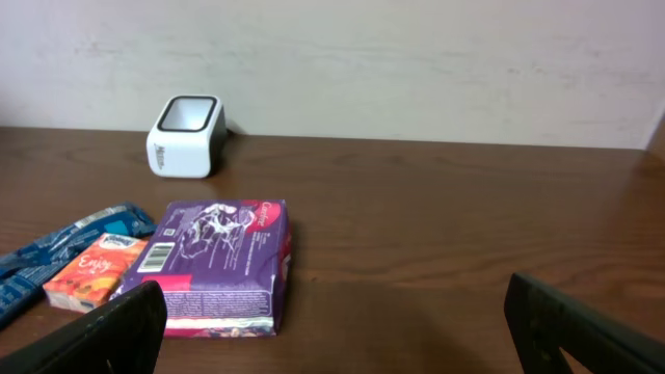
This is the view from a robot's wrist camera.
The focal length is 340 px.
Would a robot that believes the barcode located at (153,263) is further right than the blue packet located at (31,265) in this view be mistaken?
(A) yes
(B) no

(B) no

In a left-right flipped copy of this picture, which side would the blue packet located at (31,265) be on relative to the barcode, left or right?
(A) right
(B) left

(A) right

